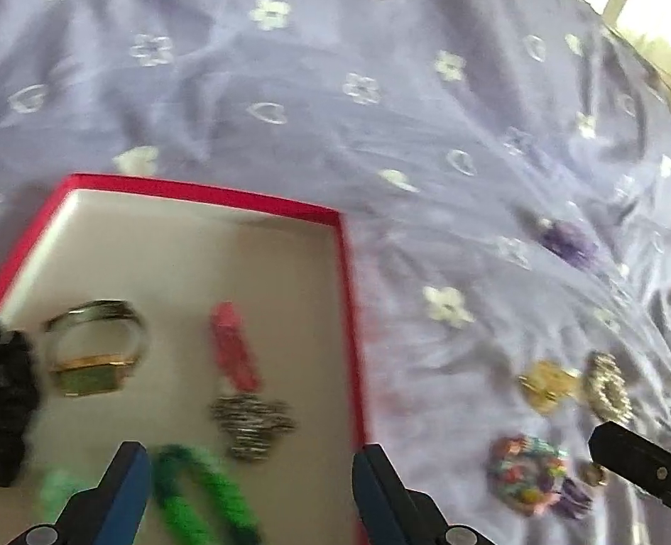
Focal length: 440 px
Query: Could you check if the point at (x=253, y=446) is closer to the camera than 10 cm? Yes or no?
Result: No.
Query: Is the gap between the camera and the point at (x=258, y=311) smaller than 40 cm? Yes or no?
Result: Yes.
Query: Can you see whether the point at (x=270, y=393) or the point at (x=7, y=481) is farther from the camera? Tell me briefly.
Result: The point at (x=270, y=393) is the farther one.
